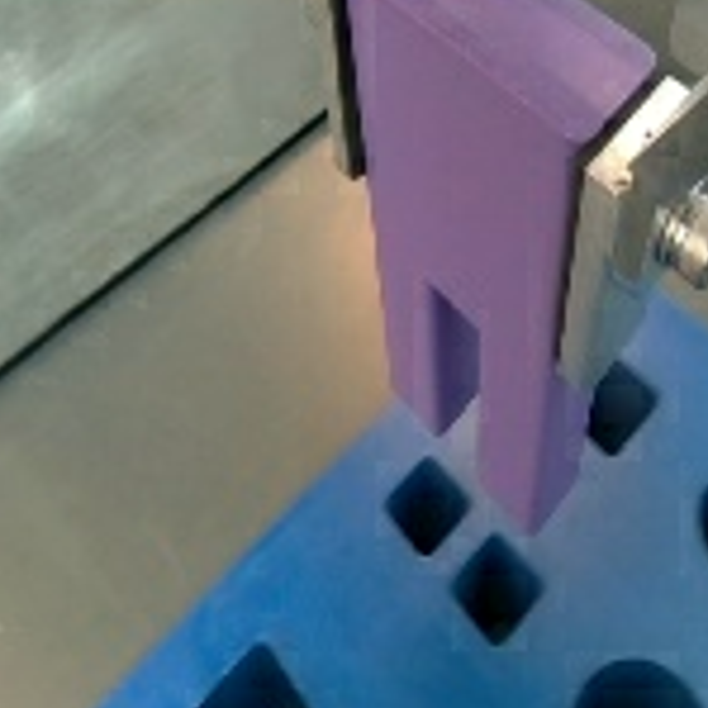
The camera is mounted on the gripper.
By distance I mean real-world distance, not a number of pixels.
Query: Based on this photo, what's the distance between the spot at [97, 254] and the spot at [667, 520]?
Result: around 293 millimetres
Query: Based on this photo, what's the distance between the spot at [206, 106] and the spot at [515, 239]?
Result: around 324 millimetres
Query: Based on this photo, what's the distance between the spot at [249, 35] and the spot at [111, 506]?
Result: around 212 millimetres
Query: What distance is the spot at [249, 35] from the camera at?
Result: around 426 millimetres
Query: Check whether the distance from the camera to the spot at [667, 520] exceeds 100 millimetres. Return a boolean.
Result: true
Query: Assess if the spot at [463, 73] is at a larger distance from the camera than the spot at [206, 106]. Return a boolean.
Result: false
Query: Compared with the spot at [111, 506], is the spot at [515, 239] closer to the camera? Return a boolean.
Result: true
